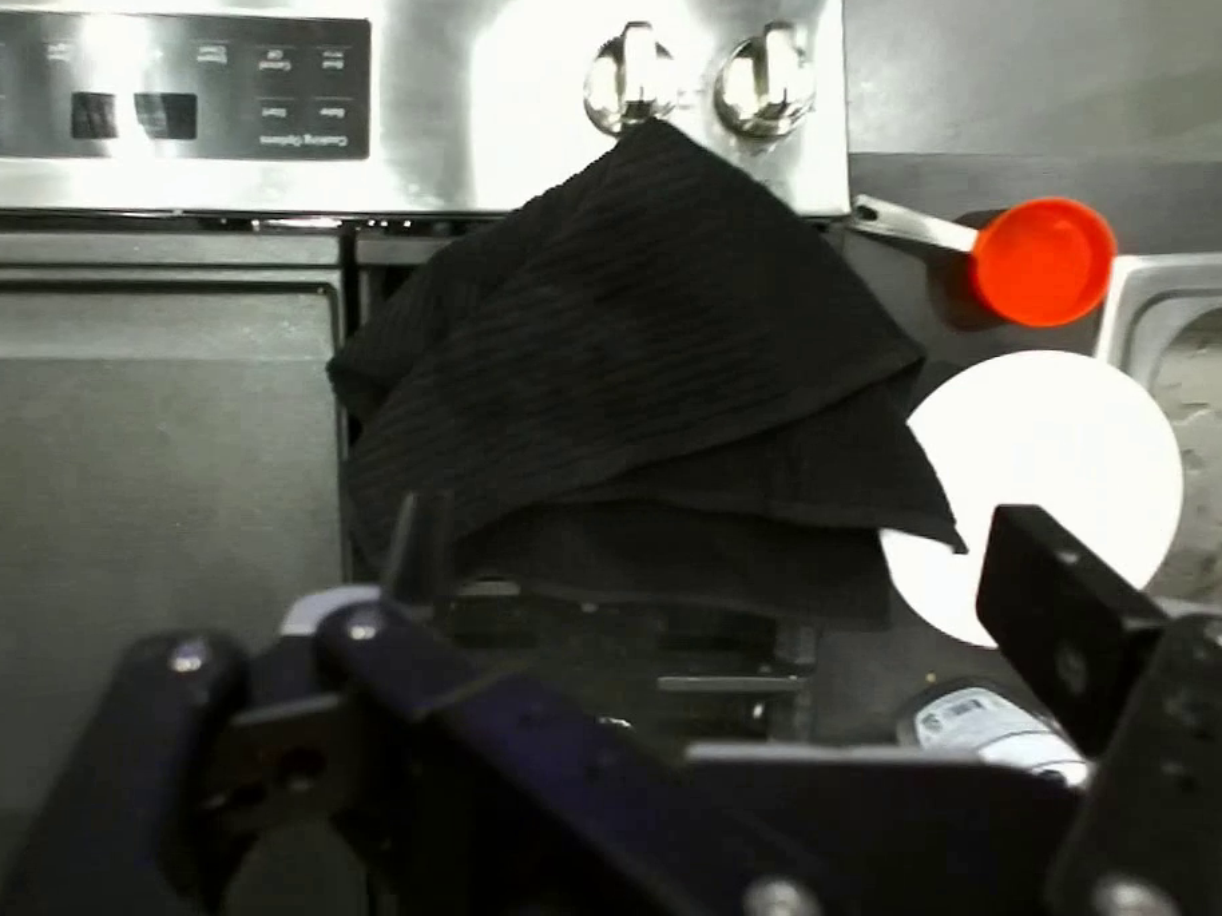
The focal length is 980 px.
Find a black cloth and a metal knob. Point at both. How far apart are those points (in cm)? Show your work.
Black cloth: at (626, 372), depth ≈ 46.3 cm
Metal knob: at (631, 75), depth ≈ 49.8 cm
Gap in the image plane ≈ 15.3 cm
Depth gap = 49.8 - 46.3 = 3.5 cm
Total distance = sqrt(gap in the image plane^2 + depth gap^2) = sqrt(15.3^2 + 3.5^2) = 15.7 cm
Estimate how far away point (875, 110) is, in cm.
144.9
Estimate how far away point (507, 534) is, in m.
0.481
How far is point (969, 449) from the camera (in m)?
0.520
